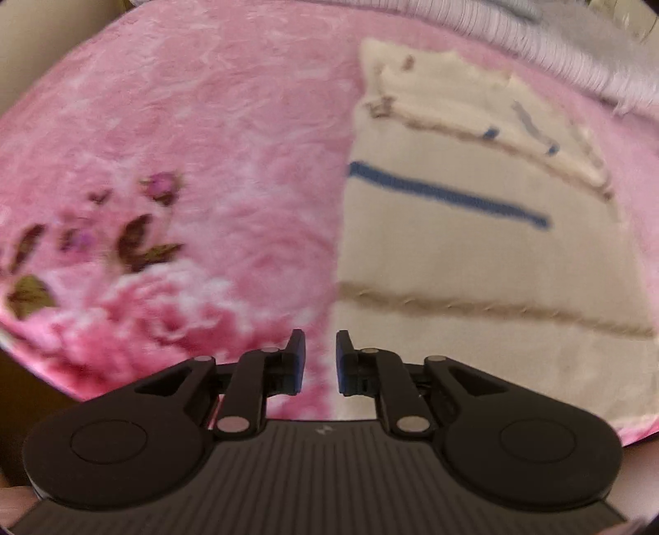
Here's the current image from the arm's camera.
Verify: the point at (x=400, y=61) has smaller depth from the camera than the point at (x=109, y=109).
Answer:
Nope
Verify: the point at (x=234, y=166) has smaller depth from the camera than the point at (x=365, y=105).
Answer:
Yep
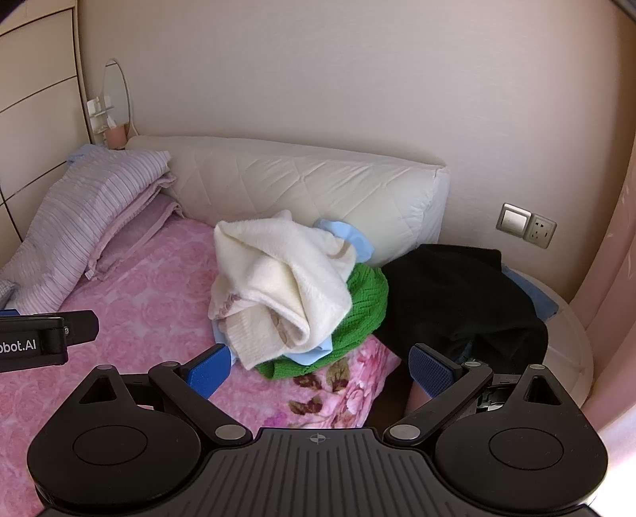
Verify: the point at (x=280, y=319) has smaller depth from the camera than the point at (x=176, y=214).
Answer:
Yep
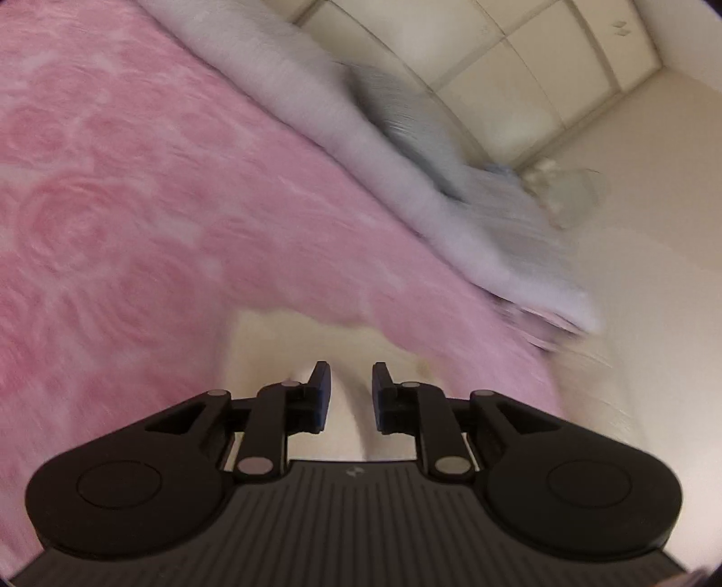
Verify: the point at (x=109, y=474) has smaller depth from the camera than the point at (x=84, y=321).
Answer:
Yep
